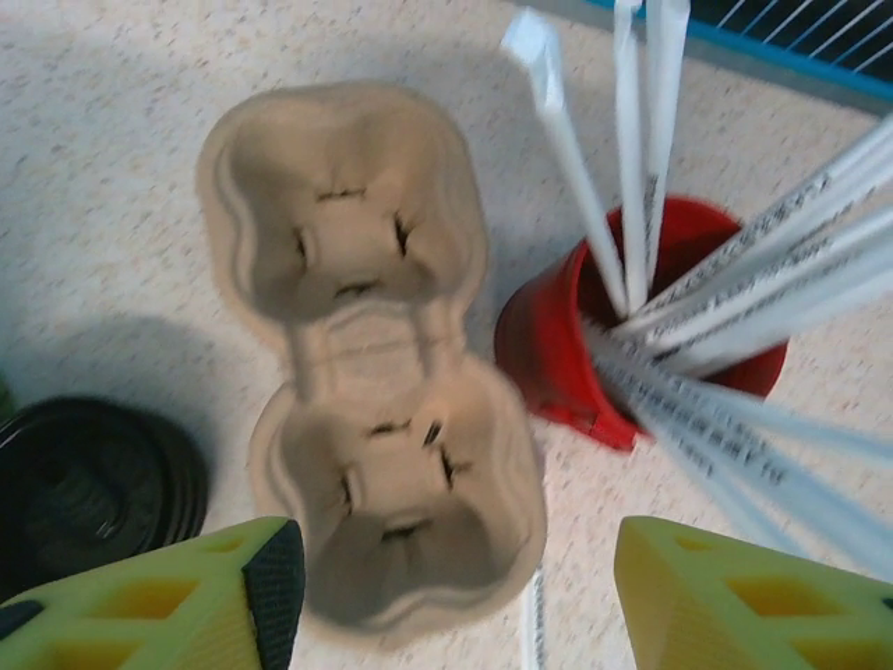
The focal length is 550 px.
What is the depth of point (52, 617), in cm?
6.0
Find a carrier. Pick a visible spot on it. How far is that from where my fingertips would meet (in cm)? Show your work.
Where the fingertips would meet: at (456, 543), depth ≈ 9.3 cm
Carrier: at (370, 363), depth ≈ 20.4 cm
Forward = object depth − fingertip depth = 20.4 − 9.3 = 11.1 cm
Right of the fingertips ≈ -3.0 cm
Down from the fingertips ≈ -2.6 cm
Distance = √(forward² + right² + down²) = √(11.1² + (-3.0)² + (-2.6)²) = 11.8 cm
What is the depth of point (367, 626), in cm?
19.4
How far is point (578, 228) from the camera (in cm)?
33.3
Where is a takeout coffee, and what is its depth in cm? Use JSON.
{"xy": [84, 489], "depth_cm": 23.6}
